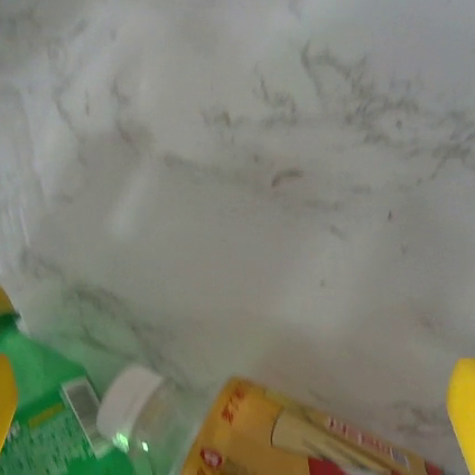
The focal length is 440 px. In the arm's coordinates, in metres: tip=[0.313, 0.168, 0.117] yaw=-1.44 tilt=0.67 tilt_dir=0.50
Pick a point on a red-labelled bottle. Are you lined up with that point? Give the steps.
Red-labelled bottle: at (318, 447)
Going straight down, the gripper lands at: (298, 335)
Error right in the picture ~ 0.011 m
Error up in the picture ~ -0.031 m
Picture right, in the arm's axes = (cos(yaw), sin(yaw)) = (cos(-1.44), sin(-1.44)) = (0.130, -0.991)
Picture up, in the arm's axes = (-sin(yaw), cos(yaw)) = (0.991, 0.130)
Move = error right * picture right + error up * picture up = 0.011 * (0.130, -0.991) + (-0.031) * (0.991, 0.130) = (-0.029, -0.015) m
Target = tip + move = (0.313, 0.168) + (-0.029, -0.015) = (0.284, 0.153) m
Length of the move = sqrt((-0.029)**2 + (-0.015)**2) = 0.033 m
Lined up (within 0.02 m)? 0.033 >= 0.02, so no
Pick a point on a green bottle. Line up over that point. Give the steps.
Green bottle: at (38, 391)
Going straight down, the gripper lands at: (298, 335)
Error right in the picture ~ -0.098 m
Error up in the picture ~ -0.020 m
Picture right, in the arm's axes = (cos(yaw), sin(yaw)) = (cos(-1.44), sin(-1.44)) = (0.130, -0.991)
Picture up, in the arm's axes = (-sin(yaw), cos(yaw)) = (0.991, 0.130)
Move = error right * picture right + error up * picture up = -0.098 * (0.130, -0.991) + (-0.020) * (0.991, 0.130) = (-0.033, 0.095) m
Target = tip + move = (0.313, 0.168) + (-0.033, 0.095) = (0.280, 0.263) m
Length of the move = sqrt((-0.033)**2 + 0.095**2) = 0.101 m
Lined up before moving (within 0.02 m)? 0.101 >= 0.02, so no
